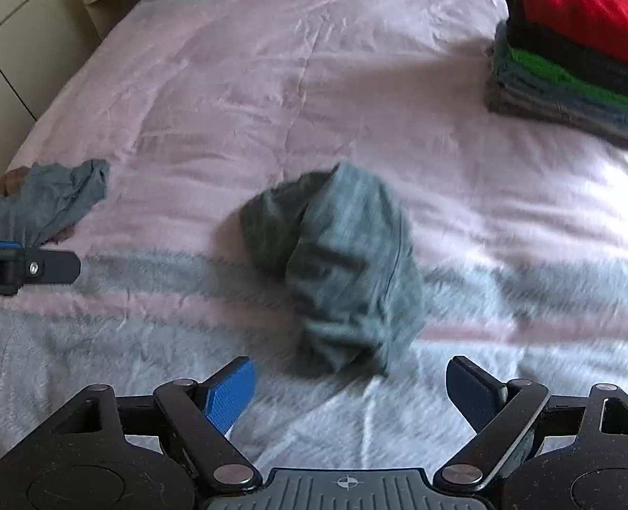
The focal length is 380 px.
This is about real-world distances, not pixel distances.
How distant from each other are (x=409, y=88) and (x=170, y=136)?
0.423 m

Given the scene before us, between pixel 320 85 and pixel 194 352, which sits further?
pixel 320 85

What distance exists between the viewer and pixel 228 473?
6.0cm

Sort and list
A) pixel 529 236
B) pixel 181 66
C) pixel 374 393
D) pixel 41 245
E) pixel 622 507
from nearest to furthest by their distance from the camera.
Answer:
1. pixel 622 507
2. pixel 374 393
3. pixel 529 236
4. pixel 41 245
5. pixel 181 66

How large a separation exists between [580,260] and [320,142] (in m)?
0.404

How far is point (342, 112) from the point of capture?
2.018 feet

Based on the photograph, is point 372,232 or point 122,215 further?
point 122,215

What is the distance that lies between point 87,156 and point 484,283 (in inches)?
28.44

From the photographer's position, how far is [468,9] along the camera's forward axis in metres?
0.751

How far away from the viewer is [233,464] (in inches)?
2.49

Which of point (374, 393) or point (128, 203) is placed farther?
point (128, 203)

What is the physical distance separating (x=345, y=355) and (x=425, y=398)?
8.8 centimetres

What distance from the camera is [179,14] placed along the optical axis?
37.10 inches

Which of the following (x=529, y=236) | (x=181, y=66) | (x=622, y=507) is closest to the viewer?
(x=622, y=507)

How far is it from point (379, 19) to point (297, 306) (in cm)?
71.0

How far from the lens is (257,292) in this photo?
451 millimetres

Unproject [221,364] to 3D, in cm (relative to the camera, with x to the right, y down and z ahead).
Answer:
(-9.9, 11.4, 39.9)

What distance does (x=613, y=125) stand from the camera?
0.479 meters

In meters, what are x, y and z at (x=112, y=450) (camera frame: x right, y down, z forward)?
(-0.040, 0.037, 0.062)

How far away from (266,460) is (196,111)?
0.588 metres

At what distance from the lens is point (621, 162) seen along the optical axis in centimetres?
47.1

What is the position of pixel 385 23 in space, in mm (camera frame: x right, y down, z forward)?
(145, -510, 747)

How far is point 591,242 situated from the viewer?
16.10 inches
